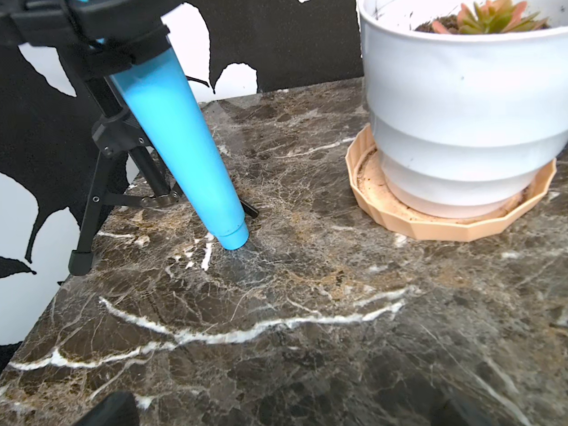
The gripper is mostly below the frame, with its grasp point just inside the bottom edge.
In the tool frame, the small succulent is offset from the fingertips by 114 millimeters right, 111 millimeters up and 128 millimeters forward.
